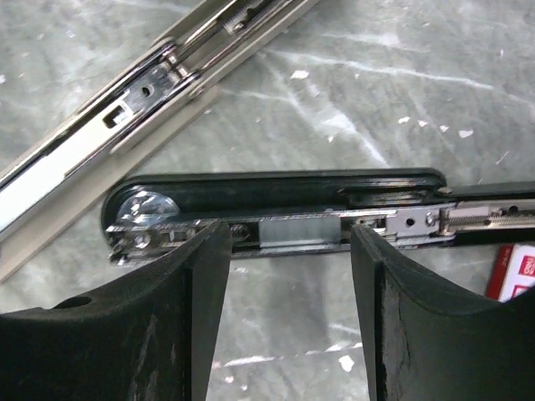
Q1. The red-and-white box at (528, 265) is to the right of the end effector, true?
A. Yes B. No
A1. A

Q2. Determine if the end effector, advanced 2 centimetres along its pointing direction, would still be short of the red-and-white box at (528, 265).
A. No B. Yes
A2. A

